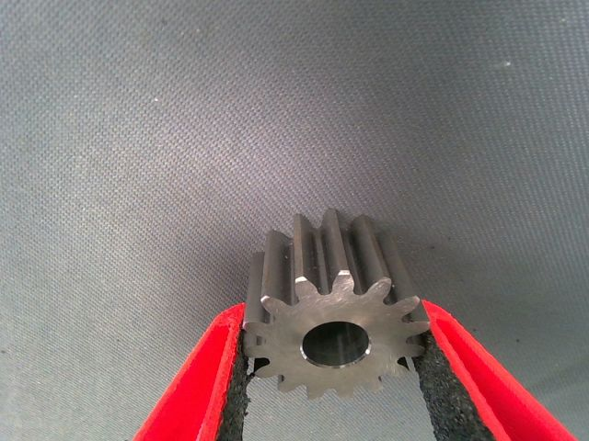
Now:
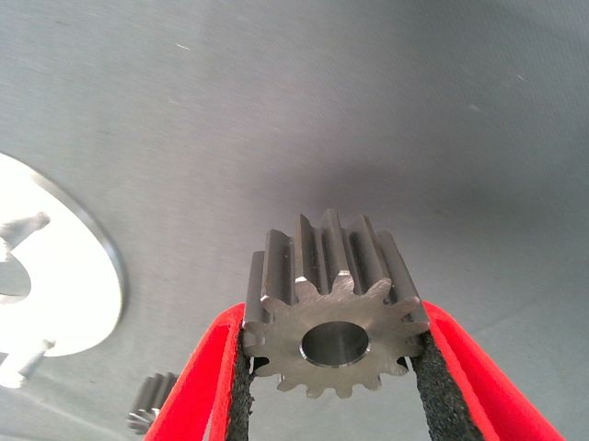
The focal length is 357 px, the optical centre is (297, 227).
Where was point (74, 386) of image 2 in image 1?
out of view
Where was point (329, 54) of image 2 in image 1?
out of view
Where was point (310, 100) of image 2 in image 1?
[203, 39]
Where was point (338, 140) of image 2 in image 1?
[259, 116]
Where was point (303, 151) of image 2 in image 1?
[199, 136]
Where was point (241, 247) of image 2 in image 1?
[117, 297]
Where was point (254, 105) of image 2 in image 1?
[99, 46]
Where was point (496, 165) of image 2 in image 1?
[524, 165]
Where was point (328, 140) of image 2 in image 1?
[241, 116]
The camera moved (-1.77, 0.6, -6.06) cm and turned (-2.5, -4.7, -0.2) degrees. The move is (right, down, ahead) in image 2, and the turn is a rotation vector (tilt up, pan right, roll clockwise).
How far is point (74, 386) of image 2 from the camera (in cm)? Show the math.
In image 1: out of view, so can't triangulate
Estimated depth ≈ 24.1 cm
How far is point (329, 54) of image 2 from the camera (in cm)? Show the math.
In image 1: out of view, so can't triangulate
Estimated depth ≈ 12.1 cm
